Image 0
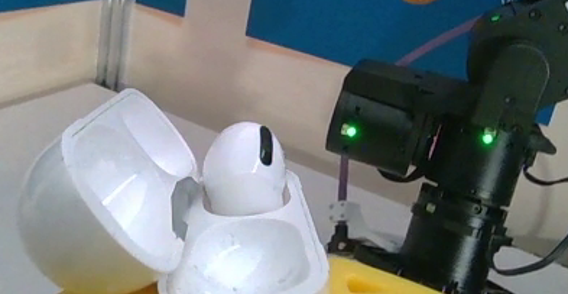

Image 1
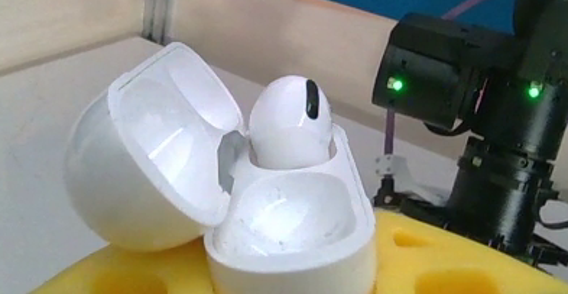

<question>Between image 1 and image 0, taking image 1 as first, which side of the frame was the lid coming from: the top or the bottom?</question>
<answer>the top</answer>
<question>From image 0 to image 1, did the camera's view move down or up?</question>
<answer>down</answer>
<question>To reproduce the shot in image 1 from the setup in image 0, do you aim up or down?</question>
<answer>down</answer>
